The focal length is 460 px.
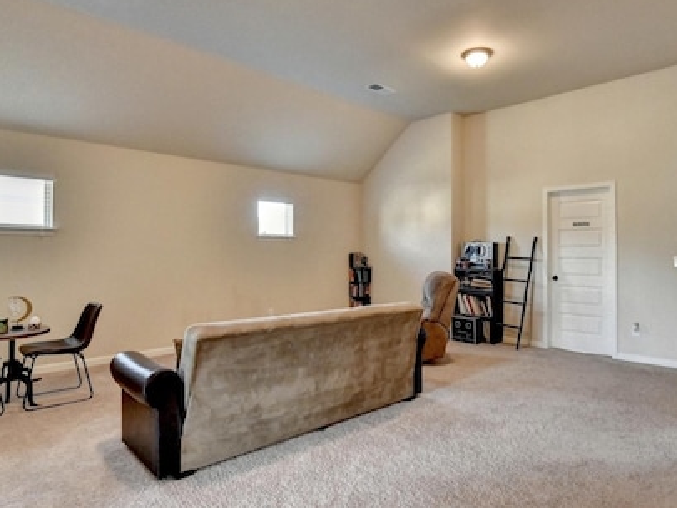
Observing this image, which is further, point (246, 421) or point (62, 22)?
point (62, 22)

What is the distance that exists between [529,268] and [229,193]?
4293 millimetres

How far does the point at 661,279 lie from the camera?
4.94m

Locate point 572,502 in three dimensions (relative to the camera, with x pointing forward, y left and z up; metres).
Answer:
(2.33, -1.22, -1.28)

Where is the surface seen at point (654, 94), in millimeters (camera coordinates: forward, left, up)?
(4935, -3624, 1829)

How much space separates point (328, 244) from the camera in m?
7.74

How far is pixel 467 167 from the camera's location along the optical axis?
6.83 m

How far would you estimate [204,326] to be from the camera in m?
2.66

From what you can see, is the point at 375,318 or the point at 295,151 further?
the point at 295,151

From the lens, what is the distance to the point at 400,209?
24.4 ft

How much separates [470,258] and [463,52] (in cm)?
291

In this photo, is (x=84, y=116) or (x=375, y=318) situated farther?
(x=84, y=116)

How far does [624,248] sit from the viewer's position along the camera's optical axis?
5237mm

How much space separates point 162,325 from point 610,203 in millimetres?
5755

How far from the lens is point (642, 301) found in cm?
510

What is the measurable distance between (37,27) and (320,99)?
10.1 ft

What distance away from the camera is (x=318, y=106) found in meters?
6.16

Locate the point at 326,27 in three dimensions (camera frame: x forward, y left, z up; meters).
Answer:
(4.15, 0.09, 2.08)

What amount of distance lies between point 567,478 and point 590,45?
3.98 m

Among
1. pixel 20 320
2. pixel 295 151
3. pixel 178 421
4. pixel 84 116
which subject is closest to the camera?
pixel 178 421

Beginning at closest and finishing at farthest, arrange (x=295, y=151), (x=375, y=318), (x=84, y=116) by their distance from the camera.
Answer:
(x=375, y=318) → (x=84, y=116) → (x=295, y=151)

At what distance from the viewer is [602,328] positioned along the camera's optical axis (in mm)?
5455

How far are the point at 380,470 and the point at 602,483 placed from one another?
4.09 ft
